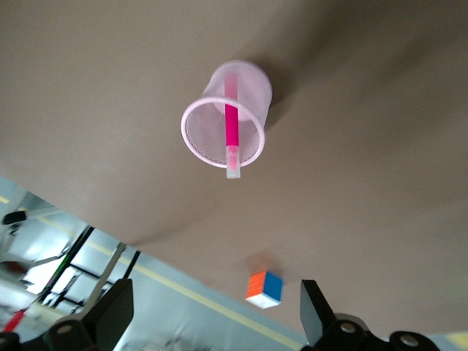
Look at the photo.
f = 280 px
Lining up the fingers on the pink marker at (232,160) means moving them 0.6 cm to the right and 6.9 cm up.
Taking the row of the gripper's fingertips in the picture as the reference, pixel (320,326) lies below it.
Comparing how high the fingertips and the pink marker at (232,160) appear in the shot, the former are lower.
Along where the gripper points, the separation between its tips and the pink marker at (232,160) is 14.9 cm.
